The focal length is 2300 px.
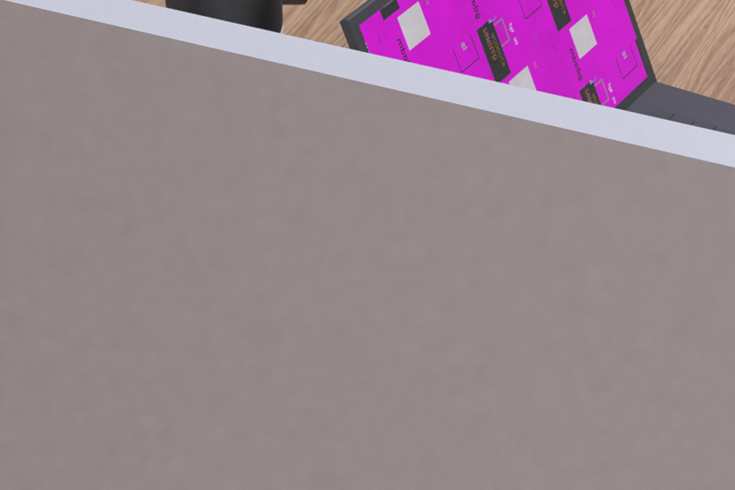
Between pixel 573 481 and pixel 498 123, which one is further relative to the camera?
pixel 573 481

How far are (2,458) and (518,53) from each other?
0.869 meters

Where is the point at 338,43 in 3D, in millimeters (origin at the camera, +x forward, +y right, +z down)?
(2036, -26, -179)

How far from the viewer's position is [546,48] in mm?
1829

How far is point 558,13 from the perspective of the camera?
184.6cm

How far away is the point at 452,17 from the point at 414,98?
93.0 cm

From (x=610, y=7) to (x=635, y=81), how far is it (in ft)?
0.222

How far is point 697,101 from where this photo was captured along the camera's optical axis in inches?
75.77

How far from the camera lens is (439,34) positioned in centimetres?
172.2

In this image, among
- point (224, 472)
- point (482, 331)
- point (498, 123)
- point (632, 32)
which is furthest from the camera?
point (632, 32)

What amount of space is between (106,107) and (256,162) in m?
0.065

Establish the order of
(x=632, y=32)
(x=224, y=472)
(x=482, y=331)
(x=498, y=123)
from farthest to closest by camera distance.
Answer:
(x=632, y=32) > (x=224, y=472) > (x=482, y=331) > (x=498, y=123)

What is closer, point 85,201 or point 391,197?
point 391,197

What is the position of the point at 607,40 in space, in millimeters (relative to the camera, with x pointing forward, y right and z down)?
(1898, 198, -169)

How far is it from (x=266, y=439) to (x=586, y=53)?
3.251 ft

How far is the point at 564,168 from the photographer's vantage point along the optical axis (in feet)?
2.633

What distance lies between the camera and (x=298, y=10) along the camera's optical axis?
2087mm

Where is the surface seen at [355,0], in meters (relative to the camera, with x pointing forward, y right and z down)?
(2.102, -0.011, -0.224)

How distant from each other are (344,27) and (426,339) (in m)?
0.799

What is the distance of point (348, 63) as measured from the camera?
0.832m

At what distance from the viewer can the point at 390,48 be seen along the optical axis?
1676 millimetres

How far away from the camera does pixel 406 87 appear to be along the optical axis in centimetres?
81.7

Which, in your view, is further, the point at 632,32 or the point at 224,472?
the point at 632,32
